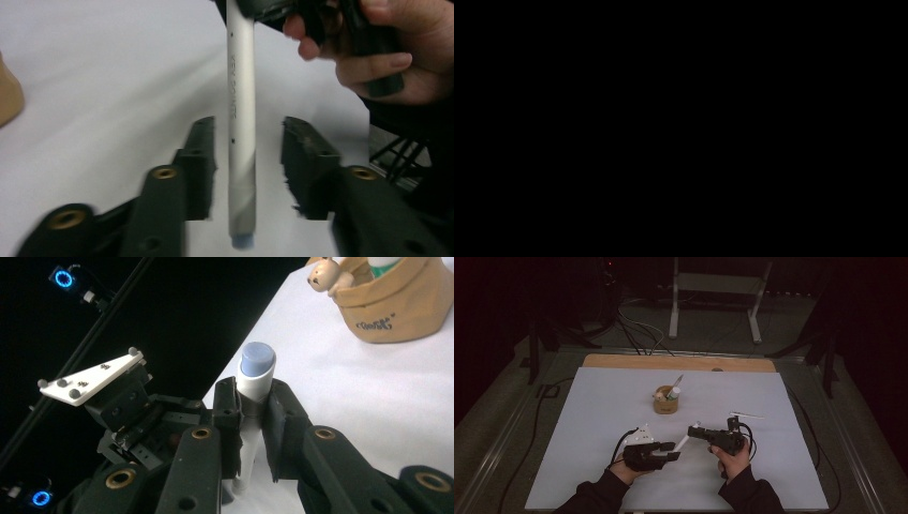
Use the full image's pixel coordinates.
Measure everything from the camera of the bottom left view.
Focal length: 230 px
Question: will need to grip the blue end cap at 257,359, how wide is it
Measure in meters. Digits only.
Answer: 0.012

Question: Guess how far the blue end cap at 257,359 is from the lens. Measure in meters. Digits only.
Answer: 0.081

